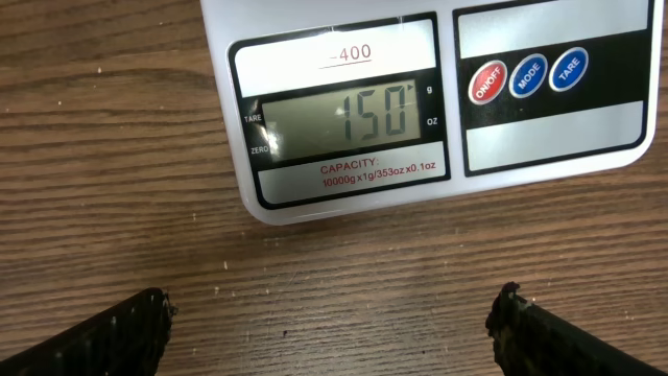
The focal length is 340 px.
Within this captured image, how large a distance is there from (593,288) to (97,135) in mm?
211

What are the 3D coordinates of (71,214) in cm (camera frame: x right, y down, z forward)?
(-10.2, 1.0, 13.0)

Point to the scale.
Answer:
(344, 193)

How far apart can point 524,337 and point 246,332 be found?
0.333 feet

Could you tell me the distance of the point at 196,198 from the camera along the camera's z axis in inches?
5.20

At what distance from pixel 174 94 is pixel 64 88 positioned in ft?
0.135

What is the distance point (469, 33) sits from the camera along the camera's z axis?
0.111 m

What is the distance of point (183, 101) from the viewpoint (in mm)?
129

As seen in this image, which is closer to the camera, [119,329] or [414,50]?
[119,329]

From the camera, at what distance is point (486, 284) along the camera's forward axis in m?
0.141

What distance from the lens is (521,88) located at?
0.116 meters

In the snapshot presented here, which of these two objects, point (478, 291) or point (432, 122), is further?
point (478, 291)

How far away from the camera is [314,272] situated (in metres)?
0.137

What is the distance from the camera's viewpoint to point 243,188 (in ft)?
0.383

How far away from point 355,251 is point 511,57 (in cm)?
8.9

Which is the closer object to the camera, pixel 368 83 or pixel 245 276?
pixel 368 83

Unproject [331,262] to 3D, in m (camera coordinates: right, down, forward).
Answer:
(-0.002, 0.030, 0.137)

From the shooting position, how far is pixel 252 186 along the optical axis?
117 millimetres
